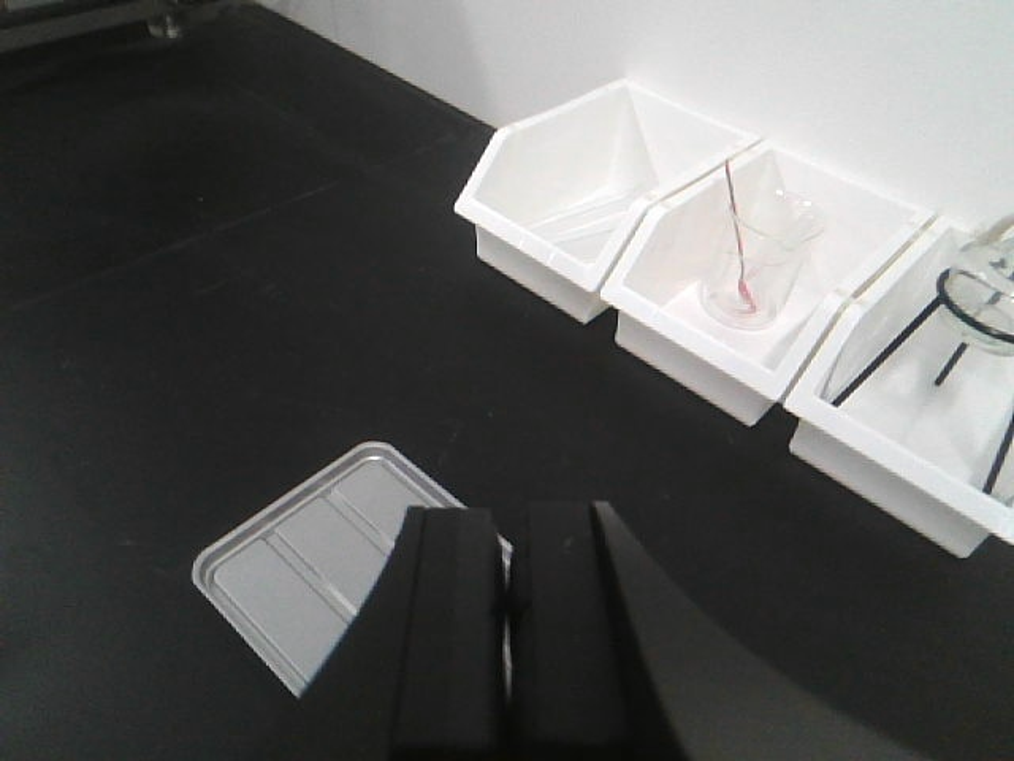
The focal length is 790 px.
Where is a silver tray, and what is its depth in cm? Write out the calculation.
Pixel: (303, 557)
Endpoints: (241, 635), (396, 451)
Apparent size = sqrt((396 - 241)^2 + (635 - 451)^2) = 241 px
Real size: about 14.5 cm
Depth = focal length * real size / apparent size = 790 * 14.5 / 241 = 47.5 cm
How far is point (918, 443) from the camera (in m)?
0.597
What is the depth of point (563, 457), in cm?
54.5
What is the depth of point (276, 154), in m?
0.824
